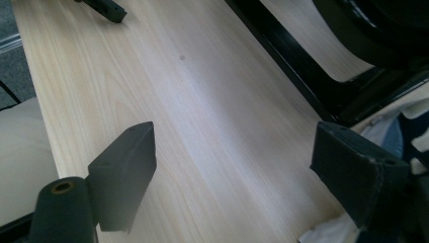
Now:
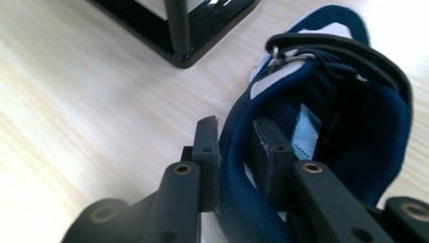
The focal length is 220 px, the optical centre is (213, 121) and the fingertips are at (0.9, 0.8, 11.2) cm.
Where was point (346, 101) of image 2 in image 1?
out of view
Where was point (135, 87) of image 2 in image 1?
[287, 136]
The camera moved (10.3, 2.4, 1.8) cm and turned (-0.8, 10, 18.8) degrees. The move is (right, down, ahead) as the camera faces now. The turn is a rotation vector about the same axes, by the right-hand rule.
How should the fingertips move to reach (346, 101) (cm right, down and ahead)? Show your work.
Match in image 1: out of view, so can't triangulate
Depth ~ 10.2 cm
Right of the camera = (x - centre x) * depth / focal length = (346 - 213) * 10.2 / 220 = 6.2 cm
Down from the camera = (y - centre y) * depth / focal length = (101 - 121) * 10.2 / 220 = -0.9 cm
Offset = (right, down, depth) - fingertips = (6.2, -0.9, 10.2) - (0.9, 0.8, 11.2) = (5.3, -1.7, -1.0) cm
If I closed now, would that point be between the fingertips? no
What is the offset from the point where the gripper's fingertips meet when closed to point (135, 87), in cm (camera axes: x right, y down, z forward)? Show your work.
Match in image 1: (287, 136)
Lens distortion: small
Corrected for the turn = (287, 136) rotated by (0.8, -10, -18.8) degrees = (247, 115)
Parallax in x = 247 - 135 = 112 px
Pixels from centre = 247 - 213 = 34 px
Depth = (focal length * move right - pixels from centre * move ahead) / parallax = (220 * 10.3 - 34 * 1.8) / 112 = (2266 - 61.2) / 112 = 2204.8 / 112 = 19.7 cm
Right of the camera = (x - centre x) * depth / focal length = (135 - 213) * 19.7 / 220 = -7.0 cm
Down from the camera = (y - centre y) * depth / focal length = (87 - 121) * 19.7 / 220 = -3.0 cm
Offset = (right, down, depth) - fingertips = (-7.0, -3.0, 19.7) - (0.9, 0.8, 11.2) = (-7.9, -3.8, 8.5) cm
If I closed now, would that point be between the fingertips? no
